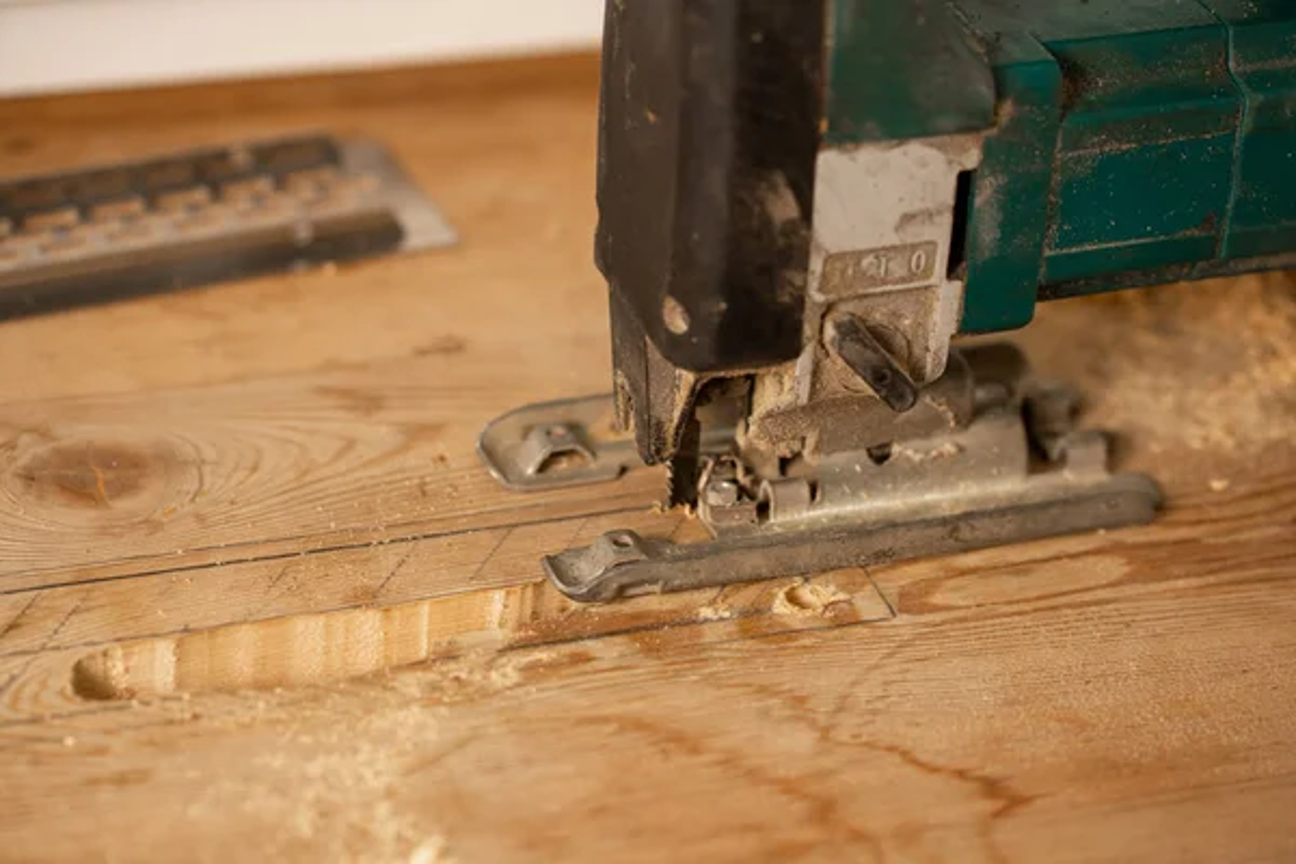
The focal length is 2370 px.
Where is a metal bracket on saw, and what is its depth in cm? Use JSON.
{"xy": [837, 495], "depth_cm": 55.6}
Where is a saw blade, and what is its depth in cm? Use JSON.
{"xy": [685, 469], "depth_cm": 55.8}
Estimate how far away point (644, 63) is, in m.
0.48
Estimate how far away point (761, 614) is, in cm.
53.8
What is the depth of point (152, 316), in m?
0.65
